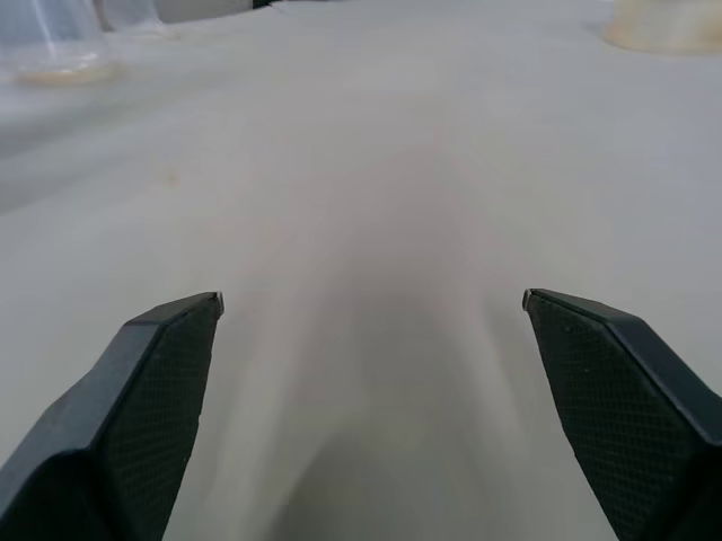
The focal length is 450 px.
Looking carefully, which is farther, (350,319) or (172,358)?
(350,319)

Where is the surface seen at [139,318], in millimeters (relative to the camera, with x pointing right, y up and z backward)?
(-37, -8, -76)

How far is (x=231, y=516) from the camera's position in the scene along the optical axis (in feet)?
0.316

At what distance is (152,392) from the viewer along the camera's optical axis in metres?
0.067

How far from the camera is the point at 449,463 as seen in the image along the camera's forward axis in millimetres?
104

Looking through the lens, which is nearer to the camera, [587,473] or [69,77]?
[587,473]

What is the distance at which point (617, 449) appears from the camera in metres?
0.068

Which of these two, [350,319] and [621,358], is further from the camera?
[350,319]

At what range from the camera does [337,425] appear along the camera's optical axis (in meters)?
0.112

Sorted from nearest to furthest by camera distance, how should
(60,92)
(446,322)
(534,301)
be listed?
1. (534,301)
2. (446,322)
3. (60,92)

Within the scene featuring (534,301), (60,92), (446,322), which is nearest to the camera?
(534,301)

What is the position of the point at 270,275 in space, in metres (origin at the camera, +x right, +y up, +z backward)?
(-0.030, -0.002, -0.158)

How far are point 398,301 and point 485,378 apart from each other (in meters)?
0.038

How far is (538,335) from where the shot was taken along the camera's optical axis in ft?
0.319

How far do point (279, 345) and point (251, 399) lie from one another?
0.019 m

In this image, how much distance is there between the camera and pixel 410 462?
0.104 metres

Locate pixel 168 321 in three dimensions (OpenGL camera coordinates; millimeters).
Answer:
(-32, -9, -75)

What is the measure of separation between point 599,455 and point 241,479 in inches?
2.96

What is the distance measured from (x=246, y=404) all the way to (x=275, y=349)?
1.9 cm

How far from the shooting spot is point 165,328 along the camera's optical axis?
0.073m

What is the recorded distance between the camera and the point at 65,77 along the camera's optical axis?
376 mm

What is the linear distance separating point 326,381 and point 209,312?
42mm

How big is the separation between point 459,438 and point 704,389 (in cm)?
5.8
